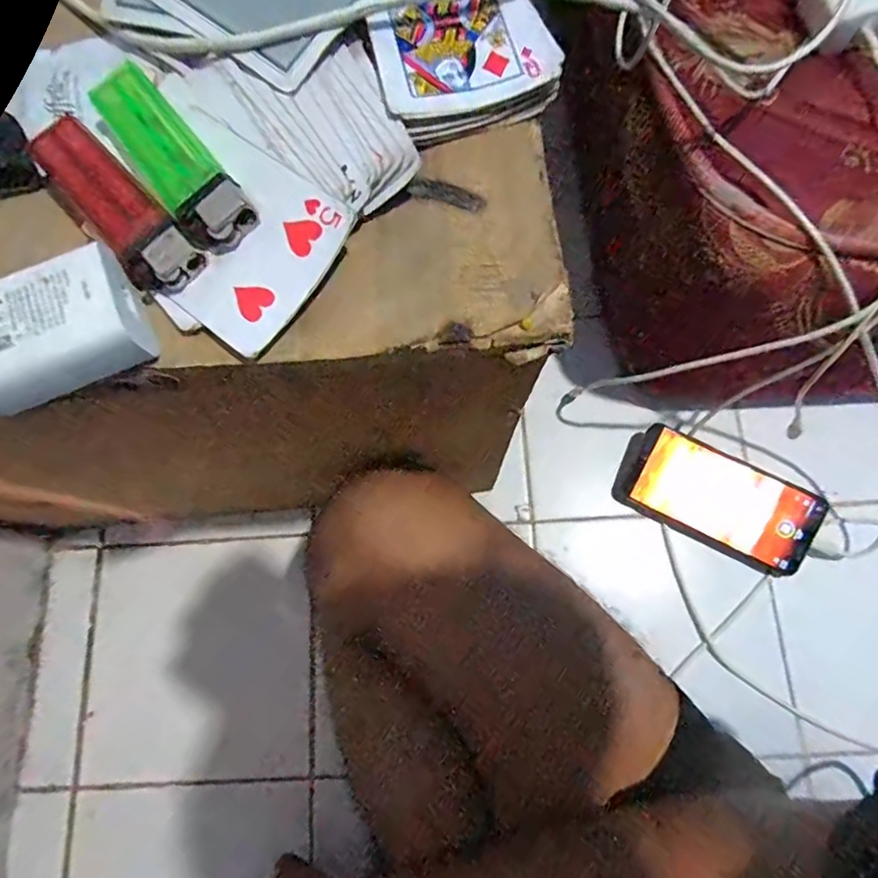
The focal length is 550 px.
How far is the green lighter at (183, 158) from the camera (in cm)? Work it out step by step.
Edges: (110, 73), (238, 245)
Physical size ≈ 7.7 cm
Size in the image = √((238 − 110)² + (245 − 73)²) = 214 px
Depth = focal length × physical size ÷ size in the image = 550 × 7.7 ÷ 214 = 19.8 cm
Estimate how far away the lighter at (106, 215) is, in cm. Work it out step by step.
Edges: (40, 132), (185, 286)
Physical size ≈ 7.5 cm
Size in the image = √((185 − 40)² + (286 − 132)²) = 212 px
Depth = focal length × physical size ÷ size in the image = 550 × 7.5 ÷ 212 = 19.5 cm
